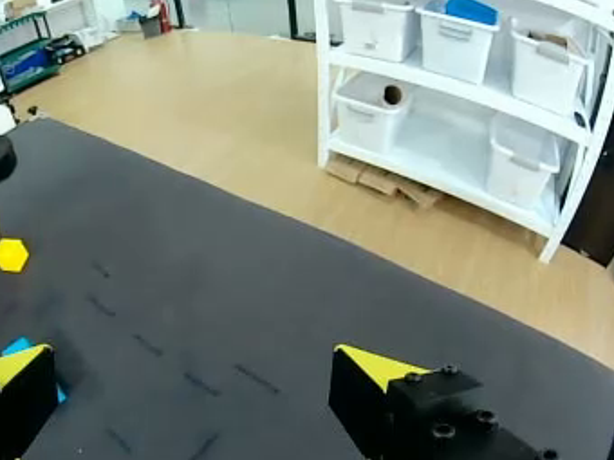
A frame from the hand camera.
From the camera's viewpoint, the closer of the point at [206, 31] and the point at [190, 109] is the point at [190, 109].
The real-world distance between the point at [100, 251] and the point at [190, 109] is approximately 2.12 m.
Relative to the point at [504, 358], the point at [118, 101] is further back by 2.11 m.
